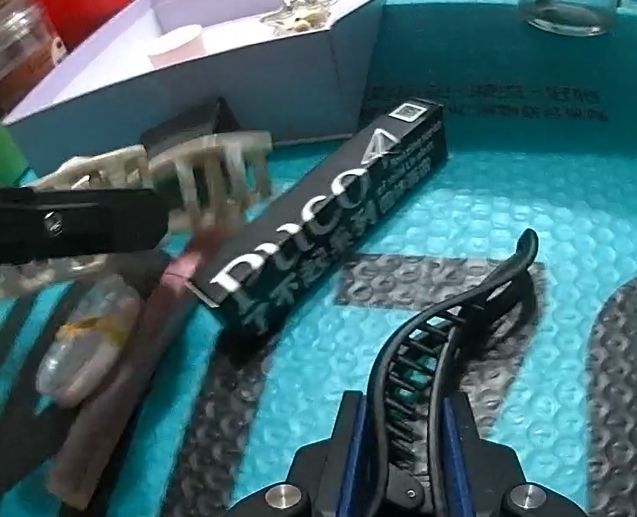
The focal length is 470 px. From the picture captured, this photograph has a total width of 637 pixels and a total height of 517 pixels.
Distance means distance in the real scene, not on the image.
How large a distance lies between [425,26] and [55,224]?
0.923 ft

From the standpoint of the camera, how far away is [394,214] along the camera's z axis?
17.9 cm

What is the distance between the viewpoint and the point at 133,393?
0.495ft

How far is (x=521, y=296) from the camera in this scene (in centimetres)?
14.1

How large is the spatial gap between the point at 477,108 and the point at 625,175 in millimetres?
82

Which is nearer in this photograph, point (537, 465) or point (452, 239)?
point (537, 465)

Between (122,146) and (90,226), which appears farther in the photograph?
(122,146)

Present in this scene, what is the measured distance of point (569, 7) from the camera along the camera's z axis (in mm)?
242

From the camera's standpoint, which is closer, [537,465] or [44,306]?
[537,465]

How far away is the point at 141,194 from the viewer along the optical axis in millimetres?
134

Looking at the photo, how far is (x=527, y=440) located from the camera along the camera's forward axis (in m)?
0.11

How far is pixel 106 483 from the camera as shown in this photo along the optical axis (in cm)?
13.6

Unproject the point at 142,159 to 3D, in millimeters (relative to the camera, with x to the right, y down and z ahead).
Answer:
(-58, -32, 144)

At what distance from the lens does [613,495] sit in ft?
0.31

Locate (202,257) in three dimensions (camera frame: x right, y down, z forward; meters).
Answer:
(-0.044, -0.001, 0.174)

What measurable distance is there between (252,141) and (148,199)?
47 millimetres

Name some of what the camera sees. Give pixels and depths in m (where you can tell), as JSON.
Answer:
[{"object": "small clear packet", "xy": [87, 350]}, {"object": "long black box", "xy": [330, 212], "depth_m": 0.158}, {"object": "black hair clip", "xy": [445, 340], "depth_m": 0.131}, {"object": "pink stick", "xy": [126, 363], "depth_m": 0.151}]

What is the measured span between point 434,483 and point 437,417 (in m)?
0.02
